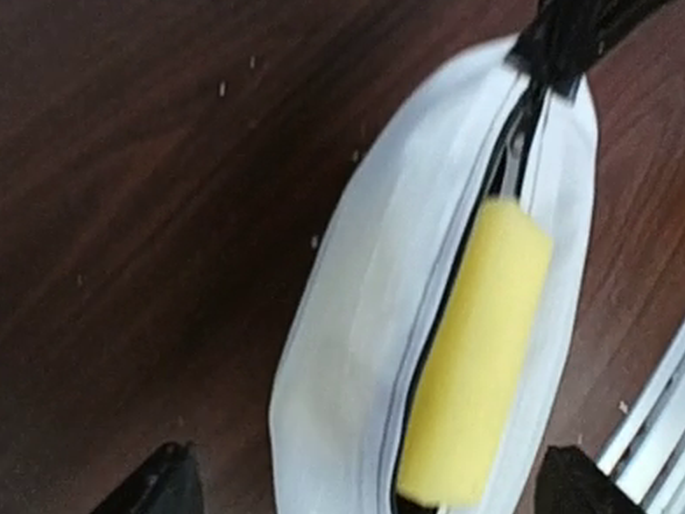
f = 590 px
Q: If you trim the photo inward from its left edge, which gets cut off first, the white pouch at [370, 306] or the yellow sponge block at [475, 362]?
a) the yellow sponge block
b) the white pouch
A: b
Q: If we keep only the pixel columns to the left of the yellow sponge block at [475, 362]'s center, is the white pouch at [370, 306]'s center kept?
a) no
b) yes
A: b
